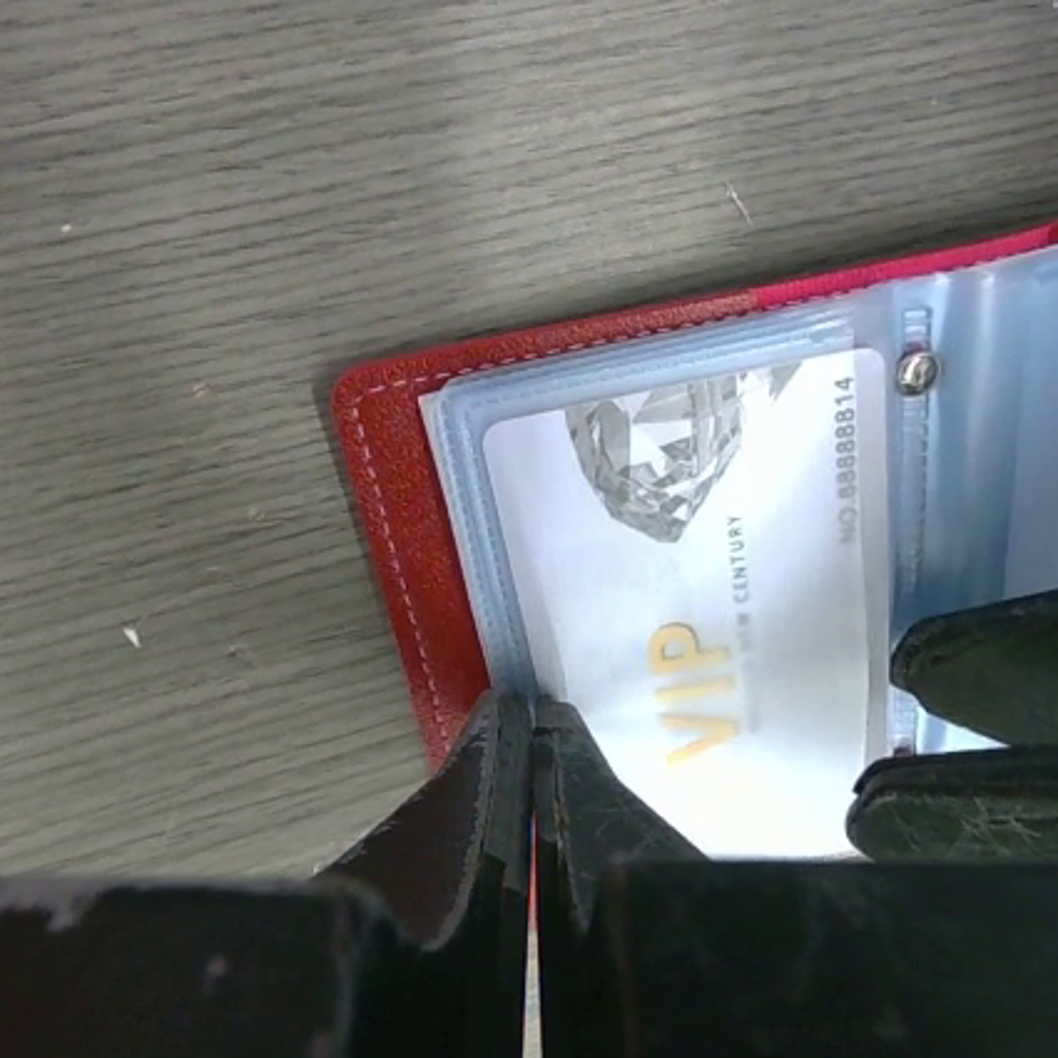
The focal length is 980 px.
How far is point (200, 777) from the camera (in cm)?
14.8
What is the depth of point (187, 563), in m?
0.135
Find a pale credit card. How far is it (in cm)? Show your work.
Position in the image: (700, 553)
Endpoints: (533, 663), (887, 593)
Size in pixels = √((887 − 533)² + (663 − 593)²) = 361 px
Actual size ≈ 5.9 cm
Depth = focal length × actual size / size in pixels = 980 × 5.9 / 361 = 16.0 cm
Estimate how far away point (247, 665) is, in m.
0.143
